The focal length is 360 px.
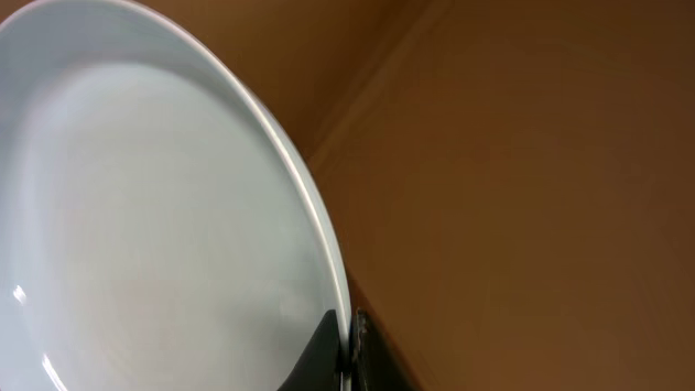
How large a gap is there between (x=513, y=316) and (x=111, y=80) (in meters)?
0.49

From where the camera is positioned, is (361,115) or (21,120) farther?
(361,115)

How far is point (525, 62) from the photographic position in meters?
0.45

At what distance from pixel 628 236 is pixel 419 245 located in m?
0.26

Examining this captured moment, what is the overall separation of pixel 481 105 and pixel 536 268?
224 mm

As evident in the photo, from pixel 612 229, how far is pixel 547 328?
142 millimetres

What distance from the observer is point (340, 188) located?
25.00 inches

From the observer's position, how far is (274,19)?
42.9 centimetres

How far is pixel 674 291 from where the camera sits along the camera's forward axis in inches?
14.74

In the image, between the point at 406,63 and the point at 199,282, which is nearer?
the point at 199,282

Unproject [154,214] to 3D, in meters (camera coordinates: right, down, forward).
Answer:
(-0.078, 0.008, 0.143)

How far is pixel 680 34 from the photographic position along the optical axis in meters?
0.35

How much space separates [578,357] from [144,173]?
19.52 inches

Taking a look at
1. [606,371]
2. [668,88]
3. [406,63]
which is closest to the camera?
[668,88]

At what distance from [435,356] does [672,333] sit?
278mm

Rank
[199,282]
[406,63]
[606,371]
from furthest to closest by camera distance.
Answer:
[406,63], [606,371], [199,282]

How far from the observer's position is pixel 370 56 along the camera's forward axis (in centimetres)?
56.3

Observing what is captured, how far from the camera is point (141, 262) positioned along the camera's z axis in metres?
0.15

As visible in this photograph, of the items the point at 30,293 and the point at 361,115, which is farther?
the point at 361,115

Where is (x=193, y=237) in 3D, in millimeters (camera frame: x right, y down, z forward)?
(-60, 16, 138)

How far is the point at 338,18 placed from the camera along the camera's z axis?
480mm

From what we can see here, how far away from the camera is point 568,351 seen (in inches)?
16.83

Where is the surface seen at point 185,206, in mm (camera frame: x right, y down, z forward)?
(-62, 4, 136)
